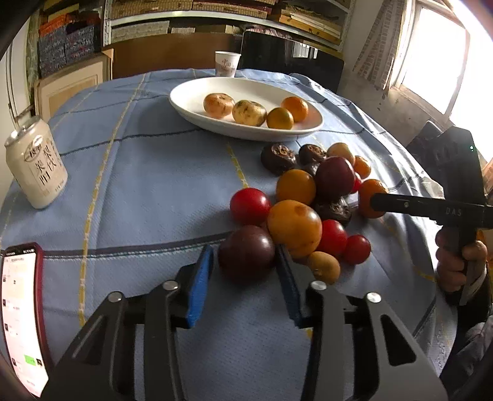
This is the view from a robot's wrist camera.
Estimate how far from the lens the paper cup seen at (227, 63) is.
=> 40.6 cm.
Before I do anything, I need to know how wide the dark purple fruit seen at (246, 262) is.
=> 3.6 cm.
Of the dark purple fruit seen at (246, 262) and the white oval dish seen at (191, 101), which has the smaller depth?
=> The dark purple fruit.
